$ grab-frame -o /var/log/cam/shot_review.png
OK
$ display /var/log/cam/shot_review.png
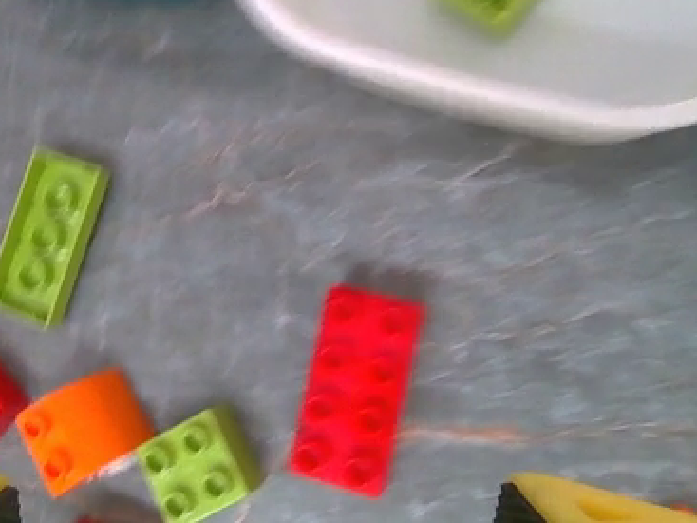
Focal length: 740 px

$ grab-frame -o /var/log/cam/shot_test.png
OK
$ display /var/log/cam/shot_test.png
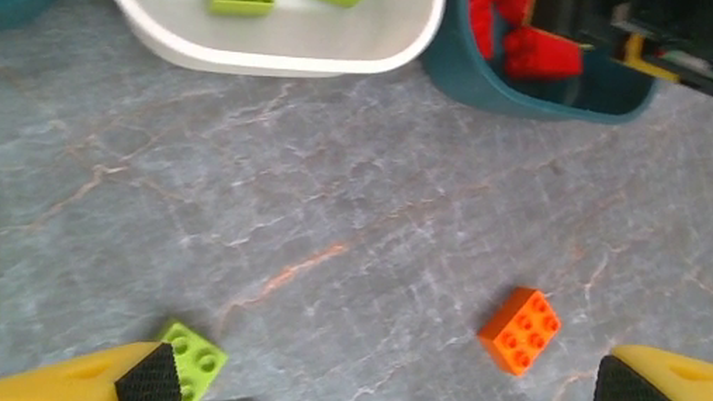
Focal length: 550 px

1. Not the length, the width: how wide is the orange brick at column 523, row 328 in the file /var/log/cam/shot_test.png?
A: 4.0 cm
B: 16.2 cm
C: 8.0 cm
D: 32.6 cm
A
